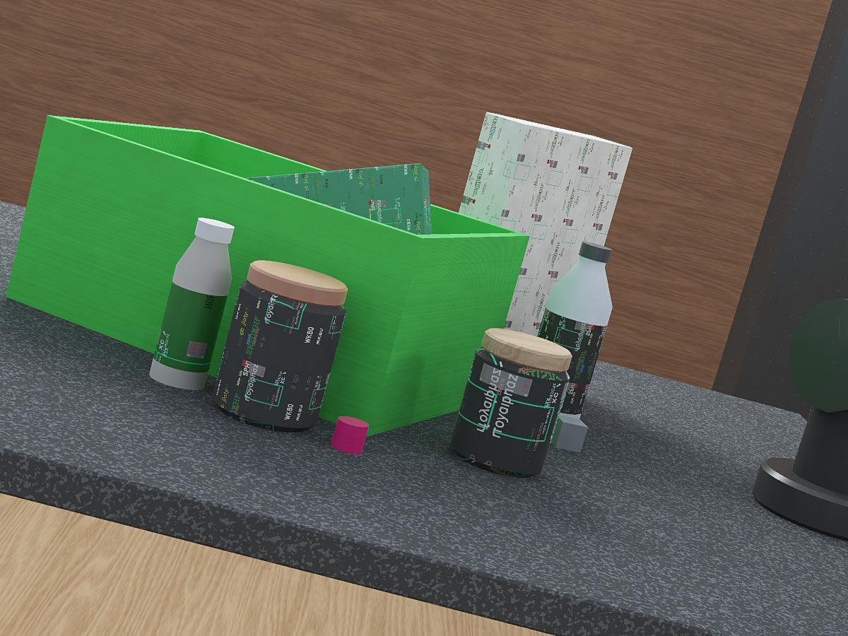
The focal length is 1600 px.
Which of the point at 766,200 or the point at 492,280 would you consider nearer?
the point at 492,280

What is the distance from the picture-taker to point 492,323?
1.511 meters

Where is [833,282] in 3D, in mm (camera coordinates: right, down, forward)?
(678, -59, 2647)

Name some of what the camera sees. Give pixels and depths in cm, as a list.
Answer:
- bottle (194, 309): 129.3 cm

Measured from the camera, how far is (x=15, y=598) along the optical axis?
8.013 ft

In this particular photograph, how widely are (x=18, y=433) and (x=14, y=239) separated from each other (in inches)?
27.31

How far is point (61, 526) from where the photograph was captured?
279.0 cm

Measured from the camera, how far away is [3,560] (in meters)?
2.574

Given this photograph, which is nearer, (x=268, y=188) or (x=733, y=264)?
(x=268, y=188)

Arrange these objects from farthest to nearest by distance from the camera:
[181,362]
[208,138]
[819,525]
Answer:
[208,138], [819,525], [181,362]

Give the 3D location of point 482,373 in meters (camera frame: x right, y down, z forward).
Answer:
(0.048, 0.045, 1.307)

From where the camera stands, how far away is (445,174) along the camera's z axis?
4372mm

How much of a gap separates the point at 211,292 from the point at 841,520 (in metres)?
0.583

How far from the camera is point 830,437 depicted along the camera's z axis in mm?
1425

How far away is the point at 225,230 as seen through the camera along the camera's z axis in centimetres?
129.4

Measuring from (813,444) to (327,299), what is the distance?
0.485 metres

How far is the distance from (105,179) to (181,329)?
0.190m

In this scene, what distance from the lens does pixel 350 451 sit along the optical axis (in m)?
1.251
